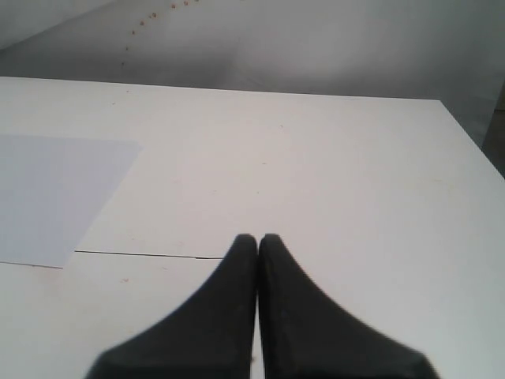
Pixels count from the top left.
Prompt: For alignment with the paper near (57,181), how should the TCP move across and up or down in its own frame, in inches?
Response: Left by 8.5 inches, down by 3.4 inches

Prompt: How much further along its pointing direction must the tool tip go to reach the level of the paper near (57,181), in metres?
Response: 0.308 metres

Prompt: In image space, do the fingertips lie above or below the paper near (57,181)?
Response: Below

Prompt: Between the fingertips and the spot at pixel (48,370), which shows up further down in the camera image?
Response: The spot at pixel (48,370)

